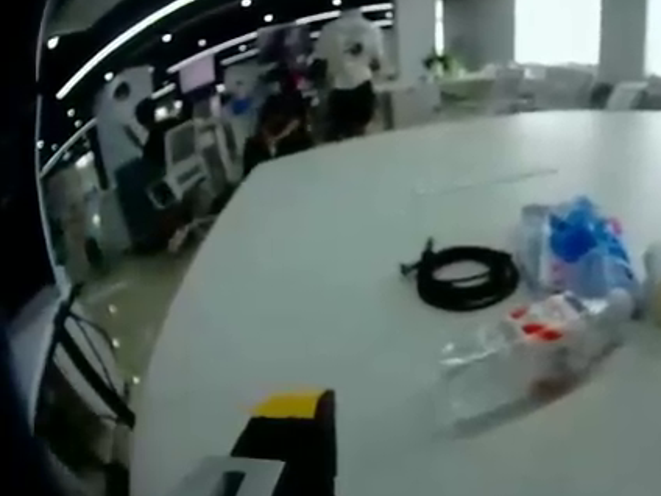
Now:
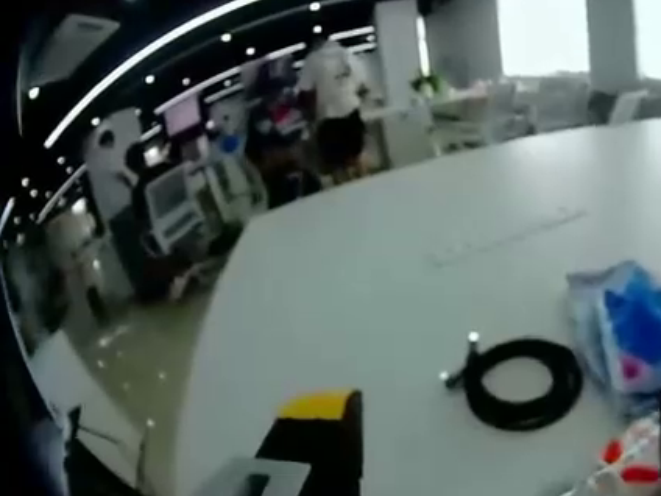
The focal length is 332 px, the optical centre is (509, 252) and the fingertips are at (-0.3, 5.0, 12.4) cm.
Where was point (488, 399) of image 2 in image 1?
[433, 283]
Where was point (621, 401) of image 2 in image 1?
[545, 294]
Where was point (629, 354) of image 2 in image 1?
[559, 260]
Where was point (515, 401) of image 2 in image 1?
[455, 286]
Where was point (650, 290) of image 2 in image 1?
[592, 218]
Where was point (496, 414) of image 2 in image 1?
[438, 297]
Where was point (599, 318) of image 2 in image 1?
[542, 236]
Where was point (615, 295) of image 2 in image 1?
[559, 220]
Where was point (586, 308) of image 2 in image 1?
[534, 229]
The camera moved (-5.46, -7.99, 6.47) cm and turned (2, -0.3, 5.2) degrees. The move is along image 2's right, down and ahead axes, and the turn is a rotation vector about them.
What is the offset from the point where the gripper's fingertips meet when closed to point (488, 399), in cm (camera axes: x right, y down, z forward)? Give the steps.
Match in image 1: (433, 283)
Lens distortion: too large to triangulate
Estimated depth: about 27.6 cm
Right of the camera: about -1.9 cm
Down from the camera: about 13.1 cm
From the fingertips = (right, down, depth) - fingertips = (-1.9, 13.1, 27.6) - (-0.3, 5.0, 12.4) = (-1.6, 8.1, 15.2) cm
Between the fingers? no
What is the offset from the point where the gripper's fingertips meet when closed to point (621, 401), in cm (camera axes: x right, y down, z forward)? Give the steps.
Match in image 1: (545, 294)
Lens distortion: too large to triangulate
Estimated depth: about 25.2 cm
Right of the camera: about 9.6 cm
Down from the camera: about 12.7 cm
From the fingertips = (right, down, depth) - fingertips = (9.6, 12.7, 25.2) - (-0.3, 5.0, 12.4) = (9.9, 7.7, 12.8) cm
Between the fingers? no
